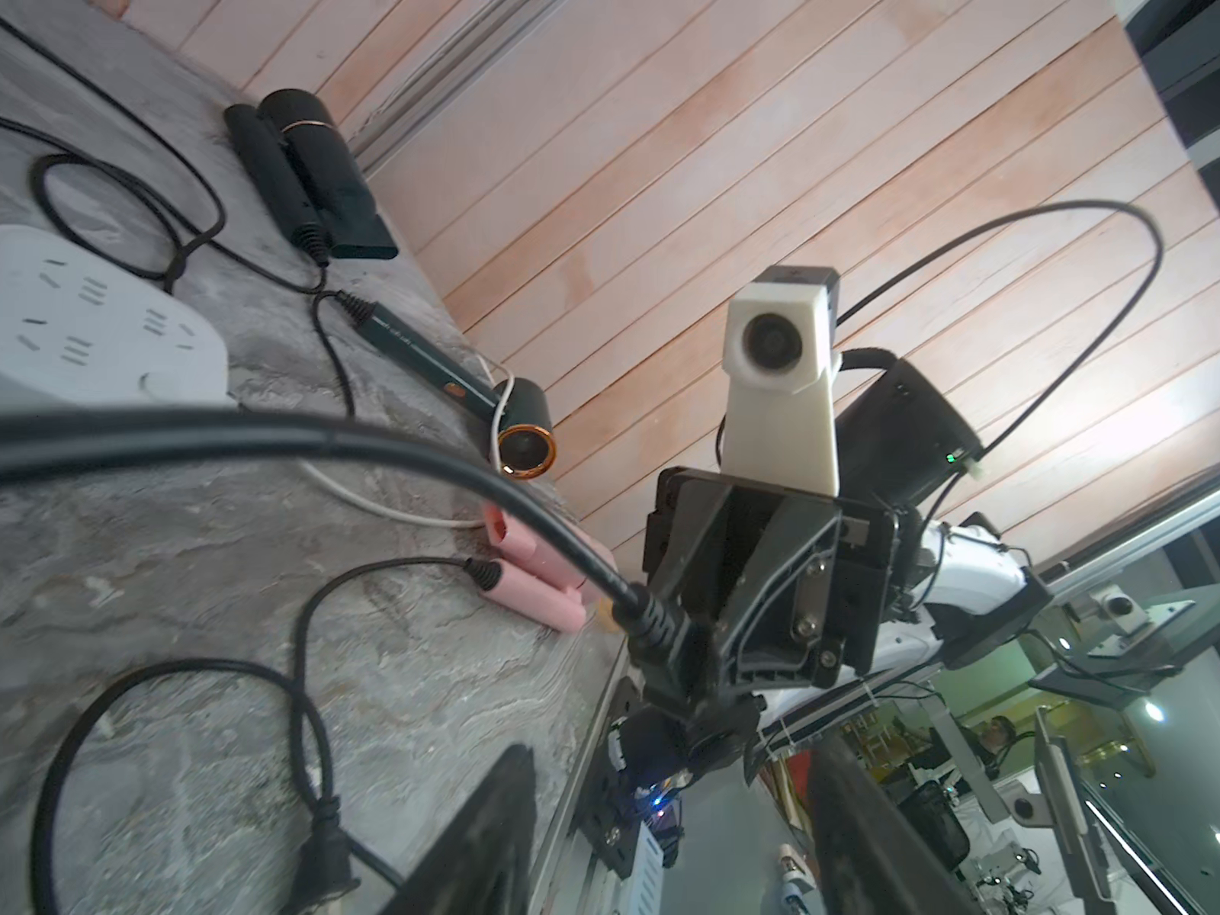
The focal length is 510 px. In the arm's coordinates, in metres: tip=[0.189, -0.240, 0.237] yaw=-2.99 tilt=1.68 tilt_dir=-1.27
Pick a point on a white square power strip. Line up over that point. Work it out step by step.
White square power strip: at (69, 335)
Going straight down, the gripper lands: below the image
Error right in the image ≈ -0.213 m
Error up in the image ≈ 0.158 m
Image right, in the arm's axes = (cos(yaw), sin(yaw)) = (cos(-2.99), sin(-2.99)) = (-0.989, -0.151)
Image up, in the arm's axes = (-sin(yaw), cos(yaw)) = (0.151, -0.989)
Move = error right × image right + error up × image up = -0.213 × (-0.989, -0.151) + 0.158 × (0.151, -0.989) = (0.235, -0.124) m
Goal = tip + move = (0.189, -0.240) + (0.235, -0.124) = (0.424, -0.364) m
Distance to move = √(0.235² + (-0.124)²) = 0.266 m
Lined up to begin with (within 0.02 m)? 0.266 ≥ 0.02, so no
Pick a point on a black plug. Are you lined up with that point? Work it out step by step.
Black plug: at (322, 874)
Going straight down, the gripper lands: below the image
Error right in the image ≈ 0.026 m
Error up in the image ≈ 0.086 m
Image right, in the arm's axes = (cos(yaw), sin(yaw)) = (cos(-2.99), sin(-2.99)) = (-0.989, -0.151)
Image up, in the arm's axes = (-sin(yaw), cos(yaw)) = (0.151, -0.989)
Move = error right × image right + error up × image up = 0.026 × (-0.989, -0.151) + 0.086 × (0.151, -0.989) = (-0.013, -0.089) m
Goal = tip + move = (0.189, -0.240) + (-0.013, -0.089) = (0.176, -0.329) m
Distance to move = √((-0.013)² + (-0.089)²) = 0.090 m
Lined up (within 0.02 m)? 0.090 ≥ 0.02, so no
